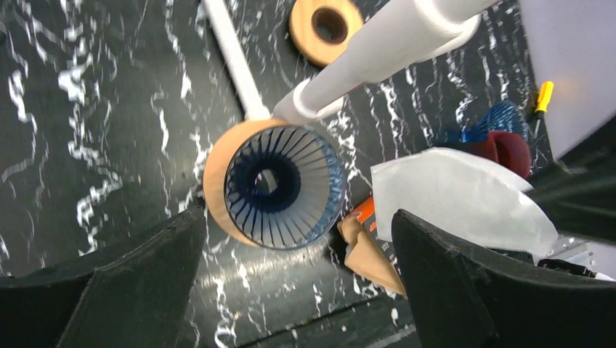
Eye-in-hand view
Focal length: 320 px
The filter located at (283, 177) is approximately 93mm in width.
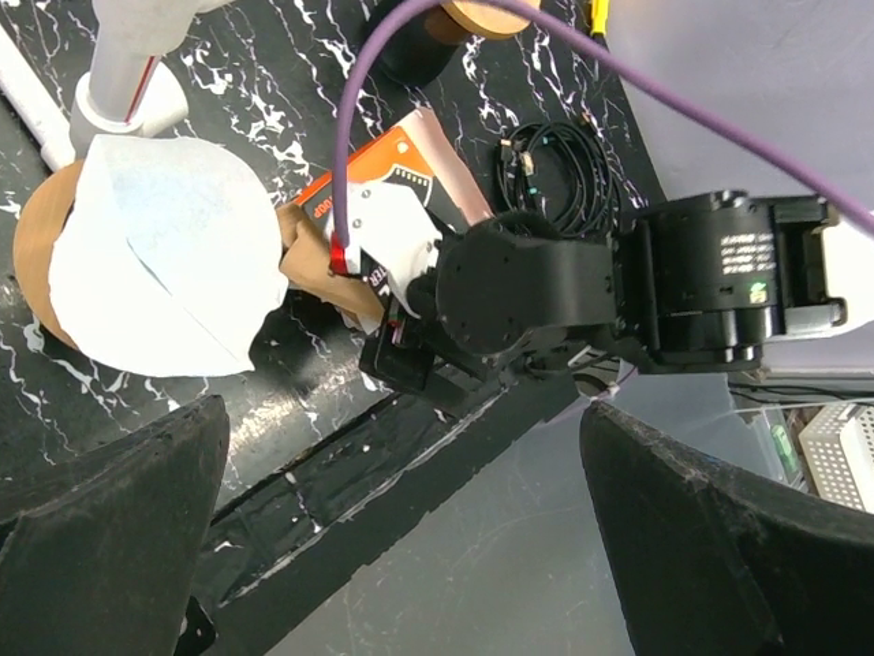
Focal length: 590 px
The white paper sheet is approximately 93mm in width.
